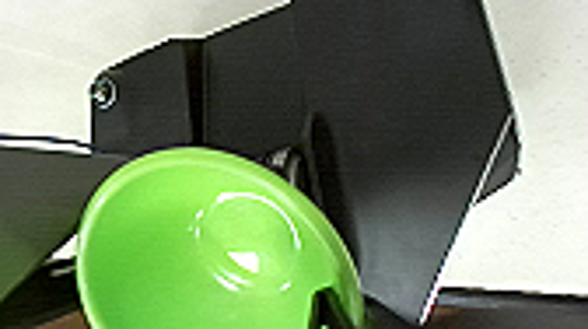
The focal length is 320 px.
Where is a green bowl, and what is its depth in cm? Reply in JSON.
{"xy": [218, 239], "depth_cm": 16.8}
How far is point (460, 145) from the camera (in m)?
0.35
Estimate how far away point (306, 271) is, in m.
0.15
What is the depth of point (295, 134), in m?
0.45
